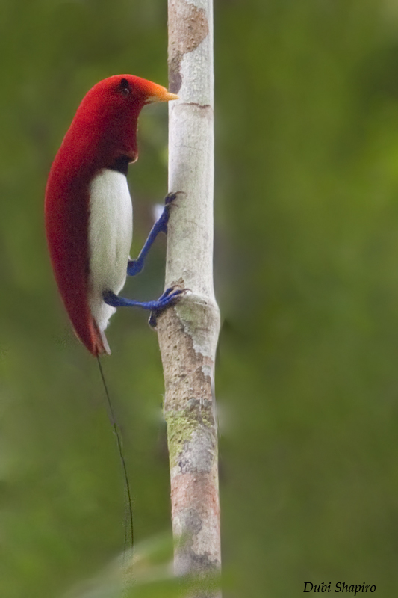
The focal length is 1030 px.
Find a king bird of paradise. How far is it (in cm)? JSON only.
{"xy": [101, 217], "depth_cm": 58.4}
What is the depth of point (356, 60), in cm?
75.6
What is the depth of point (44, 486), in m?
0.543
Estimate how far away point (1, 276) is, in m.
0.615
